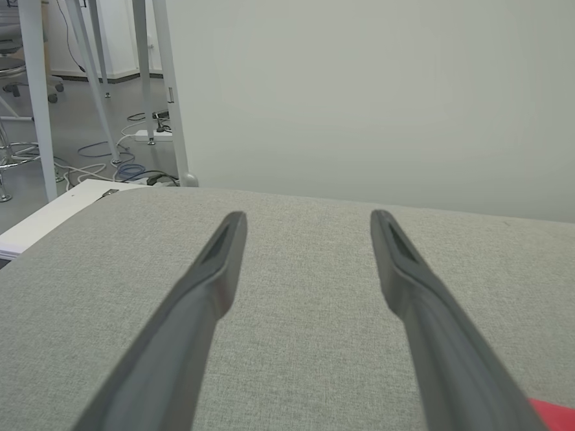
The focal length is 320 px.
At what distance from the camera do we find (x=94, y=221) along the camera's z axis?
44.0cm

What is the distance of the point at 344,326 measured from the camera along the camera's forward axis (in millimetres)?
287

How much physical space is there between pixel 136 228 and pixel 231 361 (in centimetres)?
24.1

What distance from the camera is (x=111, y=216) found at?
17.53 inches

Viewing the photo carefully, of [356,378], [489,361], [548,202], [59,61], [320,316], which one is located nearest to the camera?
[489,361]

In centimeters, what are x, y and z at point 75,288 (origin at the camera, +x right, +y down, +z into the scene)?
(-21.6, 7.4, 32.6)

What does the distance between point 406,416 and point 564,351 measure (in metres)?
0.162

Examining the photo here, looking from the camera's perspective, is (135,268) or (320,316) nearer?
(320,316)

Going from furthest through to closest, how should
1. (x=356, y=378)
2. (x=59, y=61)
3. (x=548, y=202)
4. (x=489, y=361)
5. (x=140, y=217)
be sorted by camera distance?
(x=59, y=61) → (x=548, y=202) → (x=140, y=217) → (x=356, y=378) → (x=489, y=361)

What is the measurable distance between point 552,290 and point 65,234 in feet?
1.913

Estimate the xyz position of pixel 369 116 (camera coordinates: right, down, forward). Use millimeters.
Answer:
(167, -202, 628)

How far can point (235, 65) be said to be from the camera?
2.061 ft

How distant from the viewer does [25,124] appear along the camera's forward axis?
6.169ft

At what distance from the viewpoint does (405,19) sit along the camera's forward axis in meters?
0.518

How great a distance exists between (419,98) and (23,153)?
155.3 centimetres

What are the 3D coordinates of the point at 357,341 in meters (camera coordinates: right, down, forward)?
(0.061, 0.108, 0.275)

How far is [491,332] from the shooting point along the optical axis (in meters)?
0.282

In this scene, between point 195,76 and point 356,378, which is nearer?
point 356,378

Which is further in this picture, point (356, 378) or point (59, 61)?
point (59, 61)

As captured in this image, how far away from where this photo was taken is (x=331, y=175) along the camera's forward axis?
722 mm

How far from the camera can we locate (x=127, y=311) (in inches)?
11.78

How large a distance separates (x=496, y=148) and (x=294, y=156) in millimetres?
418

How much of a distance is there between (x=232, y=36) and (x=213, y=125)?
0.643 feet
